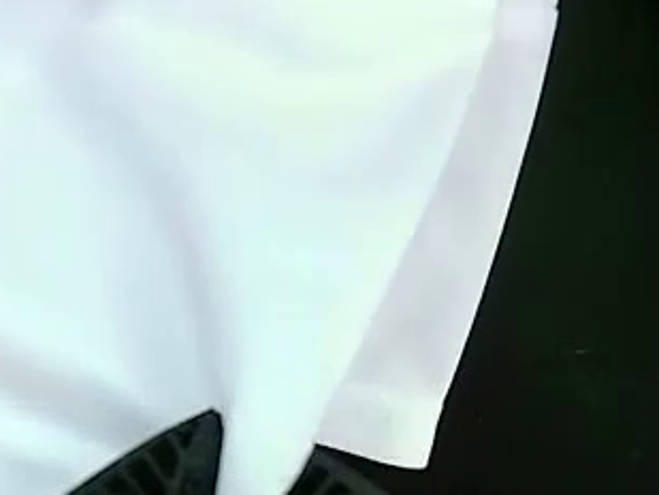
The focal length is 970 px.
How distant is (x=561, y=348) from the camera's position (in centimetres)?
22.4

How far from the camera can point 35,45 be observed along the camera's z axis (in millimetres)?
173

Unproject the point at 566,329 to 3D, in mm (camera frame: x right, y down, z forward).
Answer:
(53, 19, 222)

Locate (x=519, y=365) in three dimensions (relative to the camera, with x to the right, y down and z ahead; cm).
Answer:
(4.3, 2.7, 22.5)

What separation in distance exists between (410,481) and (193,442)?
120 mm

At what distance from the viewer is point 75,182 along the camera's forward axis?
173 mm

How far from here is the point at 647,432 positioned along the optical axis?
0.759 ft

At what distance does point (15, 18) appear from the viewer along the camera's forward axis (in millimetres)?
172

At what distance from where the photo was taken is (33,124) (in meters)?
0.174

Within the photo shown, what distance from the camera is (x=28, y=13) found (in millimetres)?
172

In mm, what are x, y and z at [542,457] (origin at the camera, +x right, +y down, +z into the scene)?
(51, 50, 233)

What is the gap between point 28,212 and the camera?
172mm

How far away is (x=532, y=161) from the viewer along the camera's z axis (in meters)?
0.209
